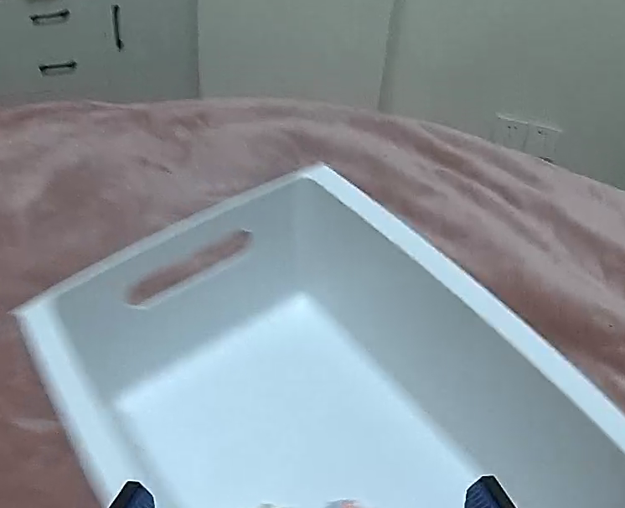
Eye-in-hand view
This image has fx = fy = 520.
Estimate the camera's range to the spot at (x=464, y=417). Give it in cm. ~25.3 centimeters.
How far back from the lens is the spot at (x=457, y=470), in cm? ~25.9 centimeters.
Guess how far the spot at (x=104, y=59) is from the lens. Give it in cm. ~133.2 centimeters.
